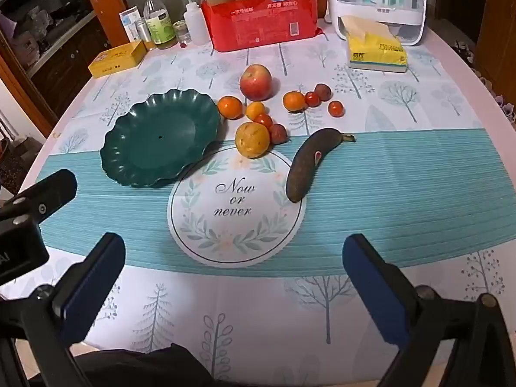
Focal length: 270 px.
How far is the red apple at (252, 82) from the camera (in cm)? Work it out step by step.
Real size ≈ 6.4 cm
Opposite edges: (239, 82), (273, 82)
Apparent size = 273 - 239 = 34 px
Distance = focal length × real size / apparent size = 270 × 6.4 / 34 = 50.8 cm
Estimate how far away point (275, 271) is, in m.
0.301
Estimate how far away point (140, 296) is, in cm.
30.8
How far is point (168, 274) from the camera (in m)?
0.324
